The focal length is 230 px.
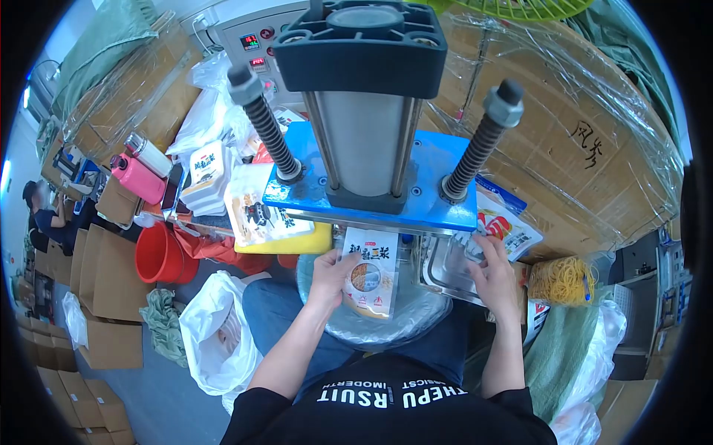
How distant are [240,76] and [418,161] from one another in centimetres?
19.6

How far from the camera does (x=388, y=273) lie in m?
0.368

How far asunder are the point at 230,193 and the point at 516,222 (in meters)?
0.519

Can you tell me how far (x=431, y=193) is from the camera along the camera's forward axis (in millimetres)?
227

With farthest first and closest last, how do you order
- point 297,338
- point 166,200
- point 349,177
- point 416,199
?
point 166,200 → point 297,338 → point 416,199 → point 349,177

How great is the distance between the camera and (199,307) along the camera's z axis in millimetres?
651

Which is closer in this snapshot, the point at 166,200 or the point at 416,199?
the point at 416,199

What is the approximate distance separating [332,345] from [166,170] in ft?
2.416

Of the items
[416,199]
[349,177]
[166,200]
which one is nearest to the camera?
[349,177]

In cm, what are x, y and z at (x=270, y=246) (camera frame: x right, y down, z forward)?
(-16.1, 5.5, 43.4)

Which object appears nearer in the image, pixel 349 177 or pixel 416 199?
pixel 349 177

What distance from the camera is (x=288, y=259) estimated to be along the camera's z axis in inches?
27.96

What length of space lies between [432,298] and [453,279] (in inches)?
4.28

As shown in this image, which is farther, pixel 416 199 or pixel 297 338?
pixel 297 338

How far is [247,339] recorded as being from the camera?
584mm

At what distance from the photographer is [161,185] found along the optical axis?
550 mm

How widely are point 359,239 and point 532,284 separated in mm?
342

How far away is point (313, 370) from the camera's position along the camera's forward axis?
41.2 cm

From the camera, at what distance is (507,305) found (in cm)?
26.1

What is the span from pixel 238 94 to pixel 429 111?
290 millimetres

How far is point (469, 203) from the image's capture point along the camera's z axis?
0.719 feet

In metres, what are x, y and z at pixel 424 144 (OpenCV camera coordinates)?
(0.086, -0.087, 0.250)

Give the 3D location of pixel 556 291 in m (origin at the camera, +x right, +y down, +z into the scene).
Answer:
(0.340, 0.121, 0.247)
